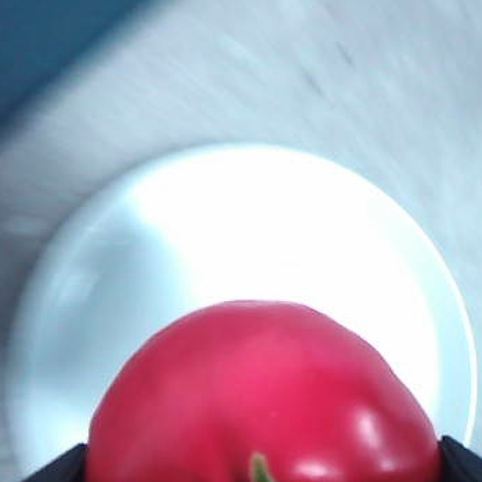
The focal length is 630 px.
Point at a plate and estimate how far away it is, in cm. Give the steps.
Pixel: (209, 224)
Opposite edges: (17, 316), (456, 286)
Span in the image = √((456 − 17)² + (316 − 286)²) = 440 px
Physical span ≈ 19.0 cm
Distance from the camera = focal length × physical span ÷ span in the image = 630 × 19.0 ÷ 440 = 27.2 cm
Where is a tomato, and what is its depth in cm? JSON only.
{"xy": [239, 379], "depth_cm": 11.6}
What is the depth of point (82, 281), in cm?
25.4
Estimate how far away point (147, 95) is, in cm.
28.3
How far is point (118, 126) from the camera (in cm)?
27.7
